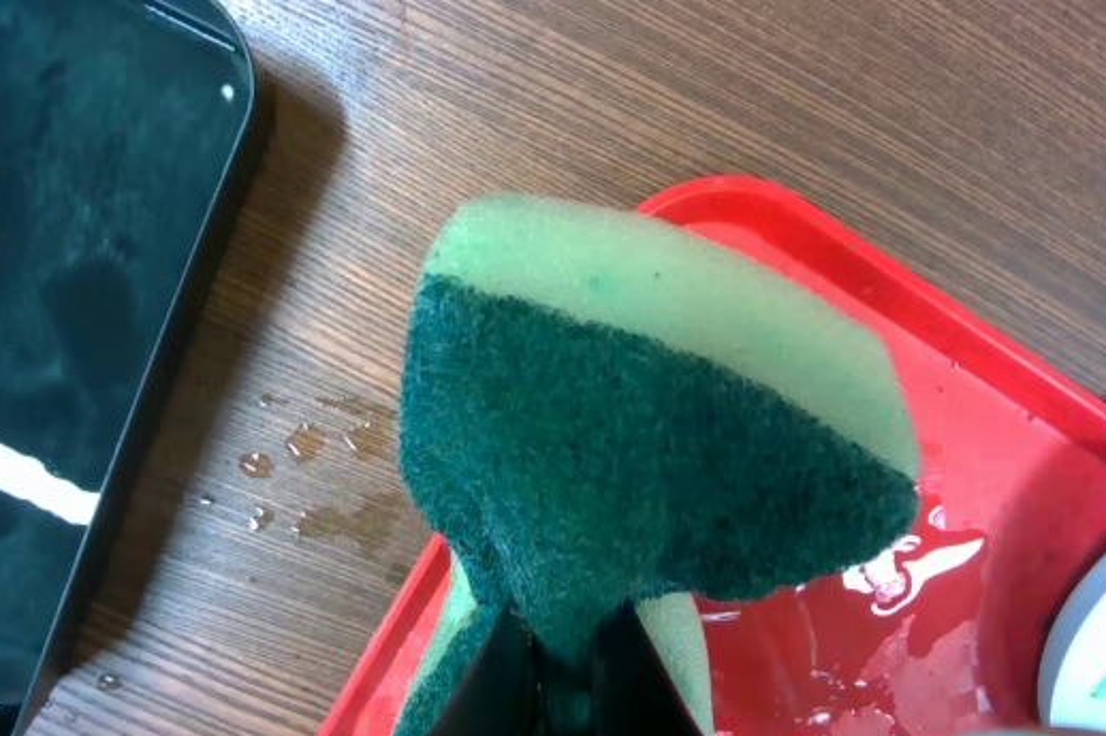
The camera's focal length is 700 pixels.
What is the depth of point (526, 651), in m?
0.078
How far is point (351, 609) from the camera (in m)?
0.265
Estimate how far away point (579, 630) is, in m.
0.080
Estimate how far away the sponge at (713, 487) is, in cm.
8.7
